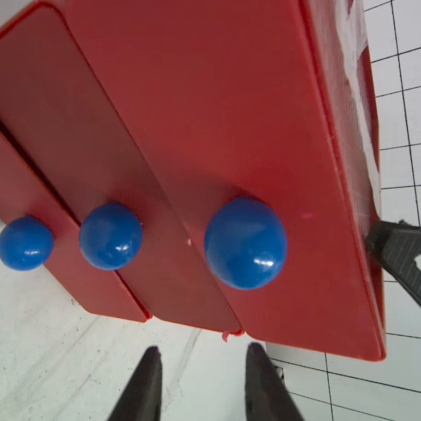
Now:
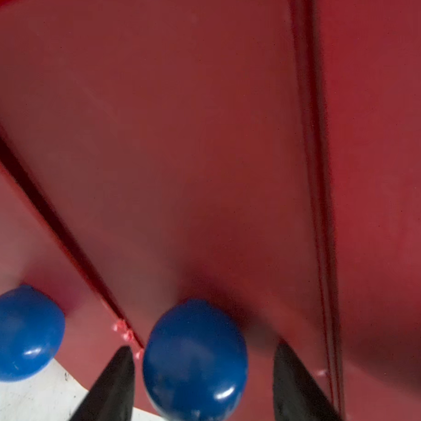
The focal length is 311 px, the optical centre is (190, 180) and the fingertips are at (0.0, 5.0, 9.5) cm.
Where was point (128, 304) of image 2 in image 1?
[82, 215]
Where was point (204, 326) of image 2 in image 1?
[109, 211]
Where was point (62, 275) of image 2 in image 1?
[49, 206]
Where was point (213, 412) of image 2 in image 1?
[118, 257]
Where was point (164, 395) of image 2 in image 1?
[88, 249]
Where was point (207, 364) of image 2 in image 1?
[111, 231]
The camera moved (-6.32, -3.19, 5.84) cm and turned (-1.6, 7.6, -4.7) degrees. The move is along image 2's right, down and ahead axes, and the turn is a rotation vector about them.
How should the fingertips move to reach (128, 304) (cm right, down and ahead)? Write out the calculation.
In image 1: (82, 215)
Lens distortion: small
Corrected for the turn = (82, 215) rotated by (1.6, -7.6, 4.7) degrees = (31, 197)
Shift in y = 197 − 304 = -107 px
Pixels from centre = 197 − 180 = 17 px
Depth = (focal length × move down − pixels from centre × move ahead) ÷ shift = (311 × (-3.19) − 17 × 5.84) ÷ (-107) = (-992.09 − 99.28) ÷ (-107) = -1091.37 ÷ (-107) = 10.2 cm
Right of the camera ≈ -2.0 cm
Down from the camera ≈ 3.8 cm
From the fingertips = (right, down, depth) − fingertips = (-2.0, 3.8, 10.2) − (0.0, 5.0, 9.5) = (-2.0, -1.2, 0.7) cm
Would the fingertips close on that exact spot? maybe
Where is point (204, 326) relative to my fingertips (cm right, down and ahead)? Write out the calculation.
In image 1: (109, 211)
Lens distortion: small
Corrected for the turn = (109, 211) rotated by (1.6, -7.6, 4.7) degrees = (61, 195)
Shift in x = 61 − 204 = -143 px
Pixels from centre = 61 − 190 = -129 px
Depth = (focal length × move right − pixels from centre × move ahead) ÷ shift = (311 × (-6.32) − (-129) × 5.84) ÷ (-143) = (-1965.52 − (-753.36)) ÷ (-143) = -1212.16 ÷ (-143) = 8.5 cm
Right of the camera ≈ 0.4 cm
Down from the camera ≈ 3.8 cm
From the fingertips = (right, down, depth) − fingertips = (0.4, 3.8, 8.5) − (0.0, 5.0, 9.5) = (0.4, -1.2, -1.0) cm
Would the fingertips close on that exact spot? maybe
